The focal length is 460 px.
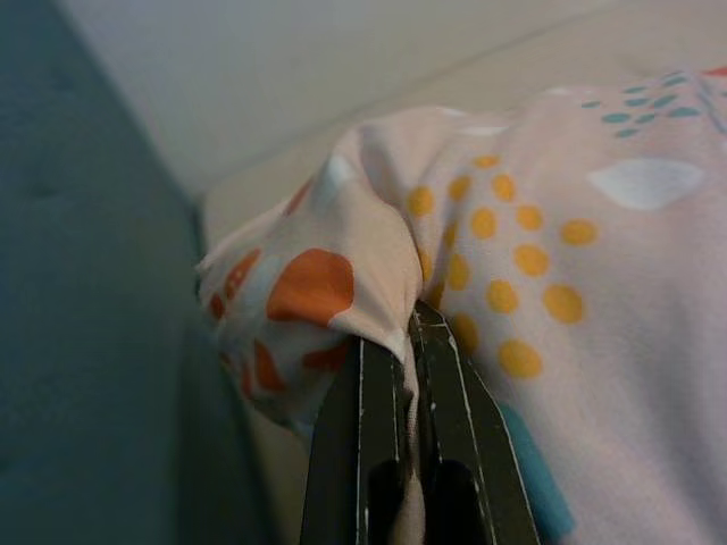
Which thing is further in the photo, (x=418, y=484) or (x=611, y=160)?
(x=611, y=160)

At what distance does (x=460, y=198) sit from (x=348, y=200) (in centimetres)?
2.8

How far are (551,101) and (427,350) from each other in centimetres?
10.9

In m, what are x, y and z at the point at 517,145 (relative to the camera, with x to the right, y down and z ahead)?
(0.043, -0.036, 0.130)

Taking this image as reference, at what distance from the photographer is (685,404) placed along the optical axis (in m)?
0.078

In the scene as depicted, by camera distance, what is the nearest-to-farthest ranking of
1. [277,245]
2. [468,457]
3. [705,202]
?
[468,457]
[705,202]
[277,245]

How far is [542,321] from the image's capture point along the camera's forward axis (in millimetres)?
90

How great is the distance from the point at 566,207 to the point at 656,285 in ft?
0.088

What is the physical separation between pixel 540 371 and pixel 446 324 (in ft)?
0.062

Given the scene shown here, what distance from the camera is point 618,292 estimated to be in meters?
0.090

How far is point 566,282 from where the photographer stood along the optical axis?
95 mm

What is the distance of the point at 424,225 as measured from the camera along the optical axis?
112 mm

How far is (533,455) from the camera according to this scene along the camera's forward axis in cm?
7.8

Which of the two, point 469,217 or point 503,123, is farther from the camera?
point 503,123

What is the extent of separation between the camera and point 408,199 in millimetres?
119

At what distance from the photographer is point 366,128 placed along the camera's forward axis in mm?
143

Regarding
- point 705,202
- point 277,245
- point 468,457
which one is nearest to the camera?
point 468,457

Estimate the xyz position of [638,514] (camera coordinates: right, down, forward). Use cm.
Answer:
(4.3, 3.8, 7.2)

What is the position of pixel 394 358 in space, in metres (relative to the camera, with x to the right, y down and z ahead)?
(0.005, 0.015, 0.082)

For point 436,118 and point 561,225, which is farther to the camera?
point 436,118

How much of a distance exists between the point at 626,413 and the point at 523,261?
0.113ft

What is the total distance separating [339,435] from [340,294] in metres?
0.031

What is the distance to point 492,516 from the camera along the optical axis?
2.37 inches
